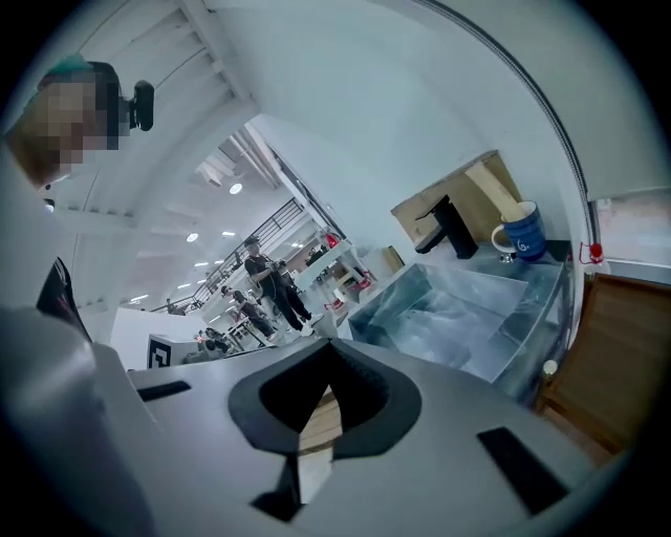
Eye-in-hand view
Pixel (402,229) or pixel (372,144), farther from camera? pixel (402,229)
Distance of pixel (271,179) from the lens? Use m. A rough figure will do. 5.72
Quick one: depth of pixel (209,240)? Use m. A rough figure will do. 5.47
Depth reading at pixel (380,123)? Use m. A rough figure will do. 0.43
